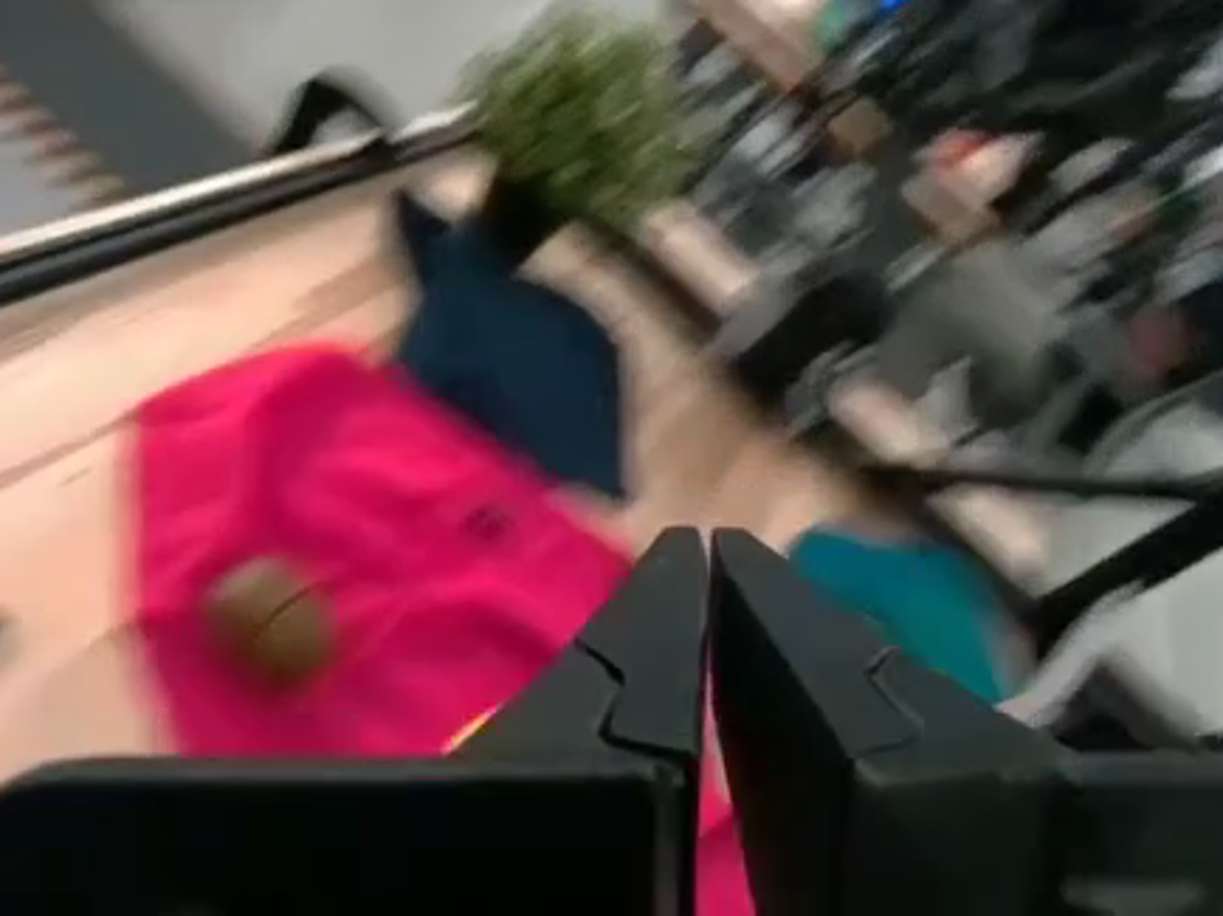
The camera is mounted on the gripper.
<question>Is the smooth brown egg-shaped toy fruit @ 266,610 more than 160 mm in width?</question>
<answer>no</answer>
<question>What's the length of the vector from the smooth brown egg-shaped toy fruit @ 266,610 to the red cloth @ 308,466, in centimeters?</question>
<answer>13.3 cm</answer>
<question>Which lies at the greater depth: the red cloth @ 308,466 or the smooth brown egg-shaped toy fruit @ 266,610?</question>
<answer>the red cloth</answer>
